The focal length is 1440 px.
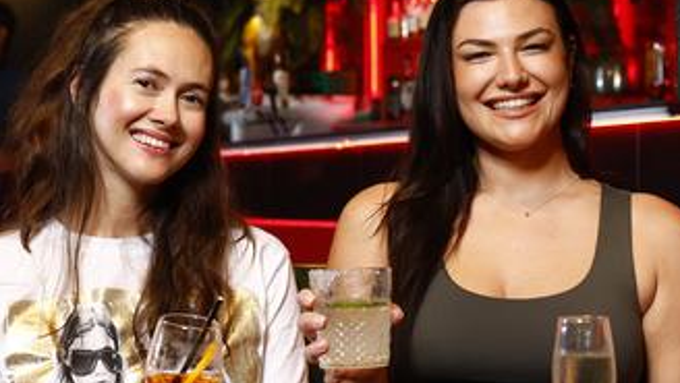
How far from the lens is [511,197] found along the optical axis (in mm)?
2398

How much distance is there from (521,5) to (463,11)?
10cm

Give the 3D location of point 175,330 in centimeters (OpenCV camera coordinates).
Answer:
(-19, 16, 167)

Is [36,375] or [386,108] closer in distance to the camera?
[36,375]

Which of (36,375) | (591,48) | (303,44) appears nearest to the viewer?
(36,375)

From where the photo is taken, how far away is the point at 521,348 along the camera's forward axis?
7.08 feet

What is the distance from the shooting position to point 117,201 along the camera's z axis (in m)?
2.21

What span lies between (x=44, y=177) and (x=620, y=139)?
2617 mm

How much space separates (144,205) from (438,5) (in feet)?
1.97

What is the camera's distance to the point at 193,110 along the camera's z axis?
85.3 inches

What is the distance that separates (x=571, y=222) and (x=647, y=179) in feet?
7.08

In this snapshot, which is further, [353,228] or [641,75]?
[641,75]

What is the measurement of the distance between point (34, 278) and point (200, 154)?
0.34 meters

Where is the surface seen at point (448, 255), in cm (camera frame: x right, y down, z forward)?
(17, 10, 232)

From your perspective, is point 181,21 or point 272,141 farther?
point 272,141

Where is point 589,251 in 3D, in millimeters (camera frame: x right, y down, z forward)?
(396, 96, 2273)

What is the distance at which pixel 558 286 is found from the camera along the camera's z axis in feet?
7.33

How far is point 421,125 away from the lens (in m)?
2.46

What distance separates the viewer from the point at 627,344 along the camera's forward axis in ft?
7.12

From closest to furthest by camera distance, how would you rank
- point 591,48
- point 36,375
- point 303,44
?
point 36,375 < point 591,48 < point 303,44

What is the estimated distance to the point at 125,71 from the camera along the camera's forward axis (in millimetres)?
2142

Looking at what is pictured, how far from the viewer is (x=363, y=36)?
10.3 meters

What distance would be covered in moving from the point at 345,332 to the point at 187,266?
1.19 ft
